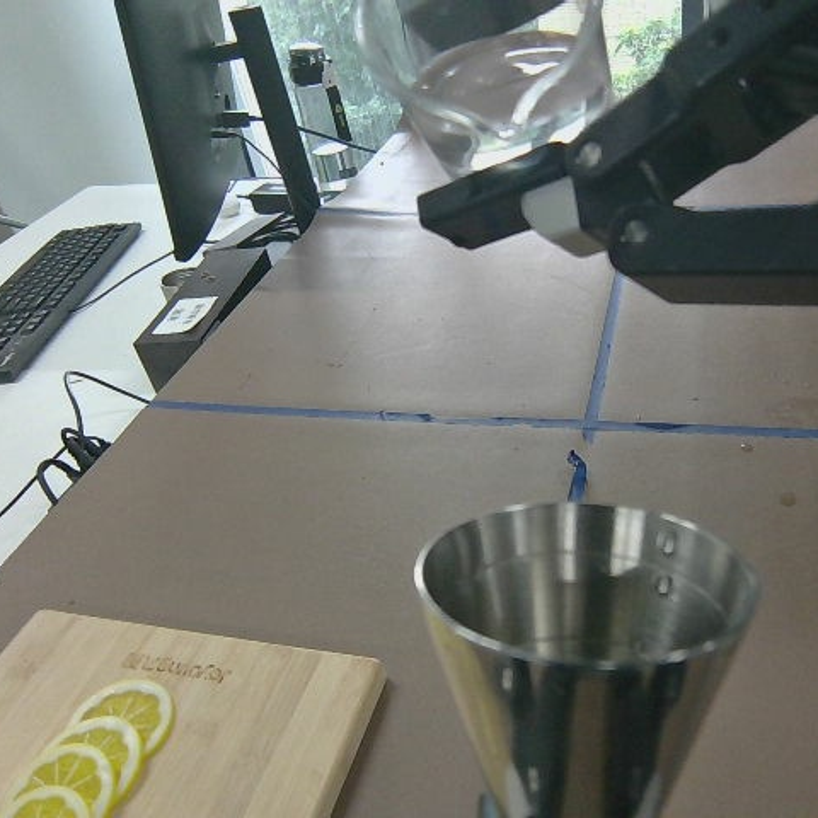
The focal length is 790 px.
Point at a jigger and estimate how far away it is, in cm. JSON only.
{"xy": [541, 665], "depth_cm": 17.2}
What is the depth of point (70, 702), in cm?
44.4
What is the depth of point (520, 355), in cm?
70.8
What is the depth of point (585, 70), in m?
0.200
